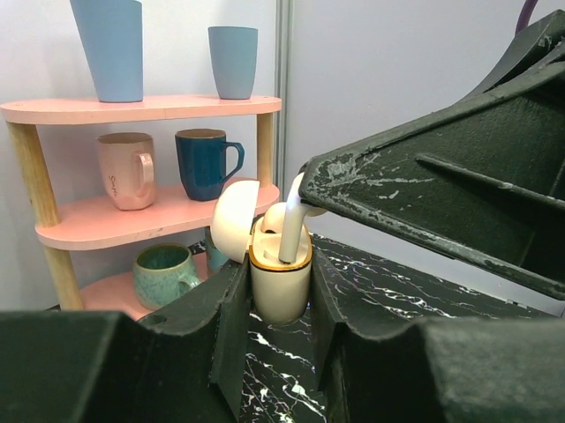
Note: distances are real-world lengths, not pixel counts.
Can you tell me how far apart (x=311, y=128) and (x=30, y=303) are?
0.722 metres

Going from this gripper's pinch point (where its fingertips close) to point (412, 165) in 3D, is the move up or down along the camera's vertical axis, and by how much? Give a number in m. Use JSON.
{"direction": "up", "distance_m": 0.034}

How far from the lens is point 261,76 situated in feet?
2.878

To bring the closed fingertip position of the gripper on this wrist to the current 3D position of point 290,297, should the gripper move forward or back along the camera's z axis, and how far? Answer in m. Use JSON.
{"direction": "back", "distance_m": 0.032}

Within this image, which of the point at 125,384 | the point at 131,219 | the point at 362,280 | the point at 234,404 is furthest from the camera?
the point at 362,280

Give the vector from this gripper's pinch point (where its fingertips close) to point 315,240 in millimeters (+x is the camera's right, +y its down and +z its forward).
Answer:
(85, 47, 747)

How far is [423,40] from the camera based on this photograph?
69.8 centimetres

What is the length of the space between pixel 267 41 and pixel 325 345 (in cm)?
90.8

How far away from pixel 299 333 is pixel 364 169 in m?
0.521

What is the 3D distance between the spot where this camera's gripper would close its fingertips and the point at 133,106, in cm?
39.2

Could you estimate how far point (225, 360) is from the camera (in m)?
0.074

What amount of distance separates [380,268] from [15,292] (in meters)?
0.695

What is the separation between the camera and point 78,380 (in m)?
0.030

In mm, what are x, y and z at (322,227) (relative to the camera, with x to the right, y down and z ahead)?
(109, 37, 971)

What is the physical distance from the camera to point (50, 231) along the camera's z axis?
0.475 metres

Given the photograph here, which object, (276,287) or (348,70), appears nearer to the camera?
(276,287)

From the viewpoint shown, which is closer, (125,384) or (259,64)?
(125,384)

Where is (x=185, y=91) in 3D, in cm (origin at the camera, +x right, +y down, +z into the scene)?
(-20.4, -25.8, 71.5)

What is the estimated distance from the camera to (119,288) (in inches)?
24.76

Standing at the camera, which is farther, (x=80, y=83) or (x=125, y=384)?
(x=80, y=83)

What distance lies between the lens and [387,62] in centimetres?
75.4

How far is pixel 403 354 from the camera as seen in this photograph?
0.130 ft

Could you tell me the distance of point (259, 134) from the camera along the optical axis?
630 millimetres

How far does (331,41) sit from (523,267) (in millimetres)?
834

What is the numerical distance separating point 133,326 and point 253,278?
82 mm

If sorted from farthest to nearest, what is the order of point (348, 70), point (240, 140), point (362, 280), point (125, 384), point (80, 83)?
point (240, 140) → point (348, 70) → point (362, 280) → point (80, 83) → point (125, 384)

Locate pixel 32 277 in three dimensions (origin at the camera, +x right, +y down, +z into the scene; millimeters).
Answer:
(-429, 107, 580)
